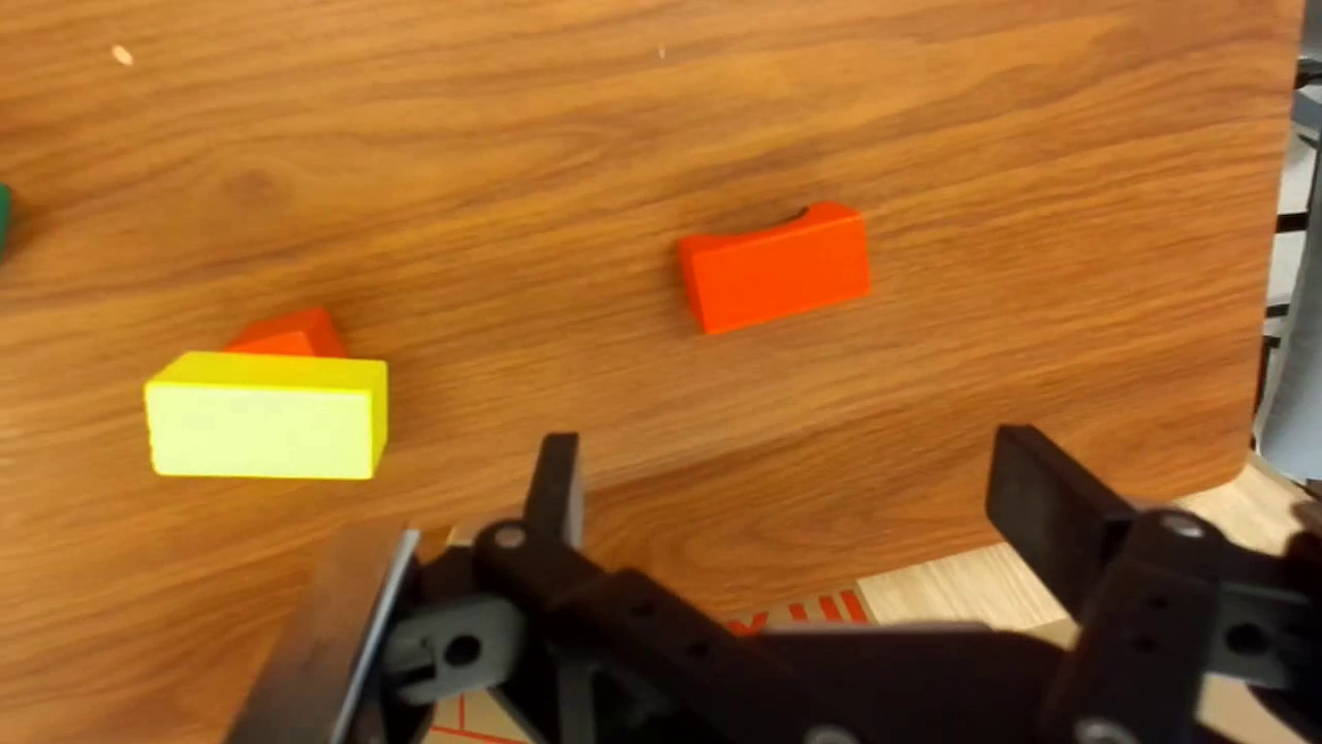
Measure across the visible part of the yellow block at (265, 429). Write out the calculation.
True size ~ 3.7 cm
Endpoints: (264, 477), (267, 355)
Apparent size = sqrt((267 - 264)**2 + (477 - 355)**2) = 122 px
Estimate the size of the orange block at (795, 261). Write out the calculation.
True size ~ 6.0 cm
Endpoints: (688, 289), (865, 243)
Apparent size = sqrt((865 - 688)**2 + (289 - 243)**2) = 183 px
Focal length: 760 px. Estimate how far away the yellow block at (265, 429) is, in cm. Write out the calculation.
Distance from the camera = focal length * true size / apparent size = 760 * 3.7 / 122 = 23.0 cm
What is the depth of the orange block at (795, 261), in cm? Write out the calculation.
Distance from the camera = focal length * true size / apparent size = 760 * 6.0 / 183 = 24.9 cm
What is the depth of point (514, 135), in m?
0.25
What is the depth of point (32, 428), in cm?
26.8
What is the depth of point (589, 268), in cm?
27.4
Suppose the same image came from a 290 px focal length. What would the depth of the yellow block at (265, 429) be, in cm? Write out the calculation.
Distance from the camera = focal length * true size / apparent size = 290 * 3.7 / 122 = 8.8 cm
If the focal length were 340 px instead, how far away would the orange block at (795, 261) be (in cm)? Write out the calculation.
Distance from the camera = focal length * true size / apparent size = 340 * 6.0 / 183 = 11.1 cm
